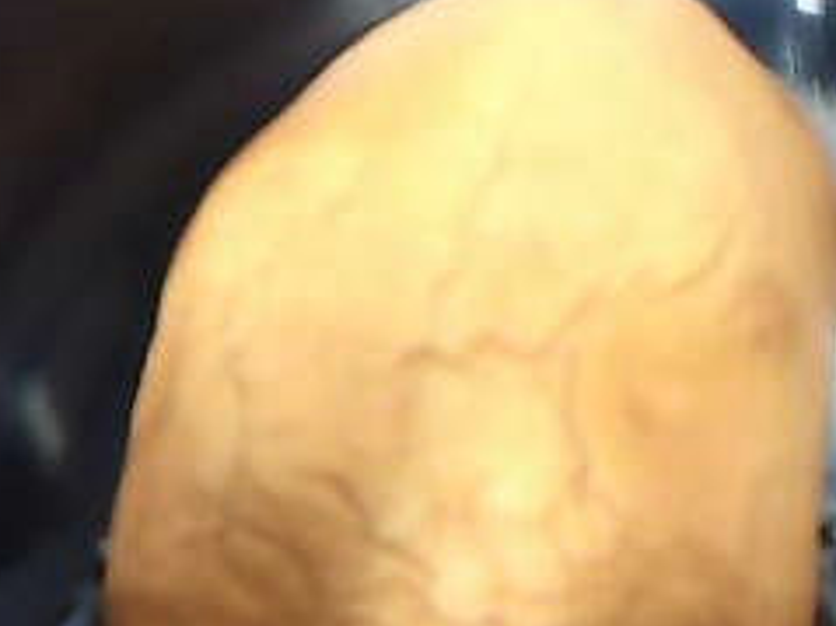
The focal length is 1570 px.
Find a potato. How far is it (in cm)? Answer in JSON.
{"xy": [466, 557], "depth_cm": 8.7}
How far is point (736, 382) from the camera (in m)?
0.10
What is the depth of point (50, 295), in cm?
20.8
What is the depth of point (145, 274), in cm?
21.2
